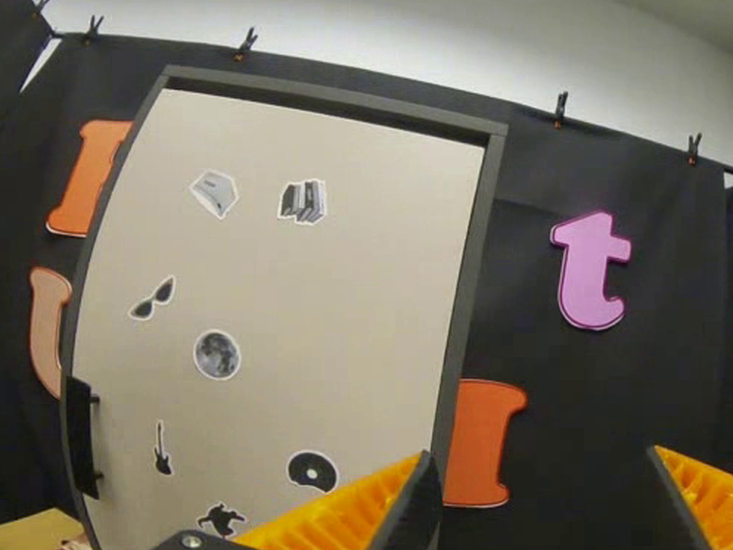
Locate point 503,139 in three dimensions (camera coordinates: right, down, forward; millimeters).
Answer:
(143, -167, 476)

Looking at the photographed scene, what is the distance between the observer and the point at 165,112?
0.491 metres

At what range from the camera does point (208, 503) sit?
407mm

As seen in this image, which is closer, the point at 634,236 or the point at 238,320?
the point at 238,320

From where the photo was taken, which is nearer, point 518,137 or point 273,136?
point 273,136

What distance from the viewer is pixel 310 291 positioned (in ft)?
1.464

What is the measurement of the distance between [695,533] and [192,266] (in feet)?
1.520

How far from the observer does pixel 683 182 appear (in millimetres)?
1095

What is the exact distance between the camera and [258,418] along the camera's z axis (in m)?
0.425

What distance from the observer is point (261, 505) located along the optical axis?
16.03 inches

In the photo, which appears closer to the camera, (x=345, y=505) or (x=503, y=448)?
(x=345, y=505)

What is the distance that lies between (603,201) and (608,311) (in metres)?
0.328

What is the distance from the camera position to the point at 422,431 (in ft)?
1.367

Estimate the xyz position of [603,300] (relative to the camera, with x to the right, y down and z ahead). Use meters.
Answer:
(0.558, 0.076, 1.019)

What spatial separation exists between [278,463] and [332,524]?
1.121 ft

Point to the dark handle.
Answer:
[81,419]

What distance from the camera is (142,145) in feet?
1.586

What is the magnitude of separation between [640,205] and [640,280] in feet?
0.778
